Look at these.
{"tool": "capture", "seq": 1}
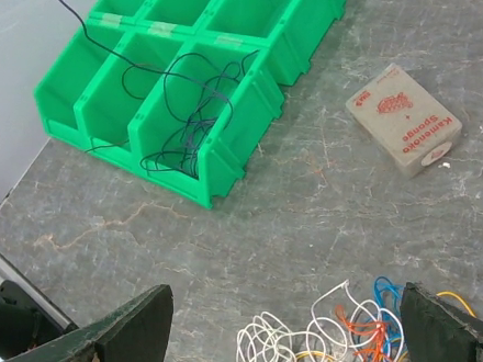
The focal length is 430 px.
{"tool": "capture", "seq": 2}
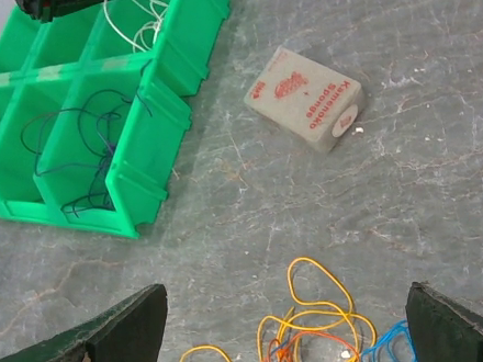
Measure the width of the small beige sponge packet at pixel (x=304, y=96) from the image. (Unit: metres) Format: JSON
{"result_m": 0.070}
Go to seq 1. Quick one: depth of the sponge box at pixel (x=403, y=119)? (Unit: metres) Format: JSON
{"result_m": 0.424}
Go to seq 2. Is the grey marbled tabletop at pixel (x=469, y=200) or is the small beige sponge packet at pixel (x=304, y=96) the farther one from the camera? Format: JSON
{"result": "small beige sponge packet"}
